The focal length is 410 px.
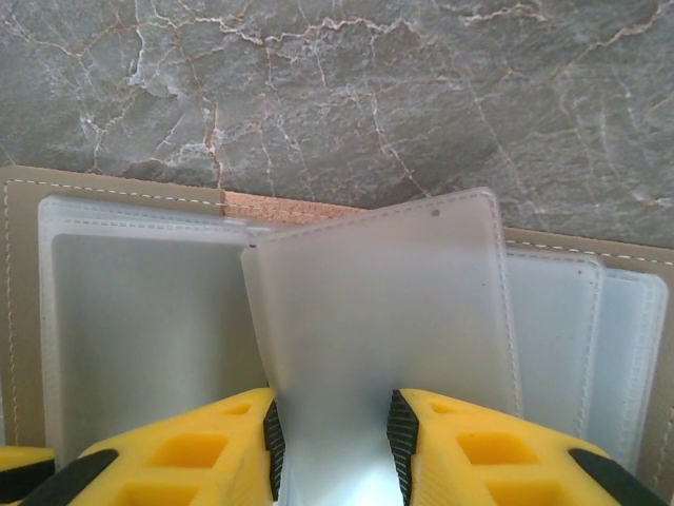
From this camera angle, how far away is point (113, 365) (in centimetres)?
9.9

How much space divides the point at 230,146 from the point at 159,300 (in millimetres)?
39

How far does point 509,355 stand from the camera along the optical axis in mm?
86

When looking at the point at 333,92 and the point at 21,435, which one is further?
the point at 21,435

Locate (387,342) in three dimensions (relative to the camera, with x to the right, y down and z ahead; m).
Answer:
(0.010, 0.019, 0.086)

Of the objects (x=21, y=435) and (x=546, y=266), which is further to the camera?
(x=21, y=435)

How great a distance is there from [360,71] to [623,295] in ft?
0.235

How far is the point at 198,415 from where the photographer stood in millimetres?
75

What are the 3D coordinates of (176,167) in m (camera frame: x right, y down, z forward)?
(-0.040, -0.020, 0.098)

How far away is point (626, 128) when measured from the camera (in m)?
0.079

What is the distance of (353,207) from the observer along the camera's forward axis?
0.092 meters

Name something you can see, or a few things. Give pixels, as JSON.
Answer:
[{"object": "raised clear sleeve", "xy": [390, 306]}]

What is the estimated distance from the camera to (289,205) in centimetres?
9.4

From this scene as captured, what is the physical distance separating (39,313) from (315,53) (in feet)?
0.308

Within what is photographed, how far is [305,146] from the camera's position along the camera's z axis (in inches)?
3.61

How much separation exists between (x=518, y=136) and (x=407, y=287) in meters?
0.038

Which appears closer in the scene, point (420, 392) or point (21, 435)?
point (420, 392)

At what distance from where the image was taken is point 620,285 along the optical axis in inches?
3.28
